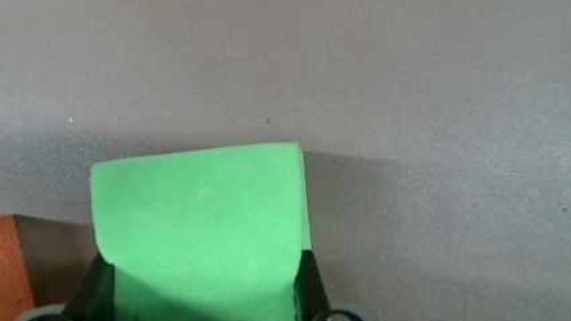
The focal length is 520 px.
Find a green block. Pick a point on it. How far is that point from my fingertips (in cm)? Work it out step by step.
Where the fingertips would meet: pixel (205, 274), depth ~ 16.4 cm
Green block: pixel (202, 230), depth ~ 14.2 cm
Forward = object depth - fingertip depth = 14.2 - 16.4 = -2.2 cm
Right of the fingertips ~ 0.1 cm
Down from the fingertips ~ -2.0 cm
Distance = sqrt(forward**2 + right**2 + down**2) = sqrt((-2.2)**2 + 0.1**2 + (-2.0)**2) = 3.0 cm
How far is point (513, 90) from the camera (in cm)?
18.8
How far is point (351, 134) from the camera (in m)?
0.20
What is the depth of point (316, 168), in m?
0.20
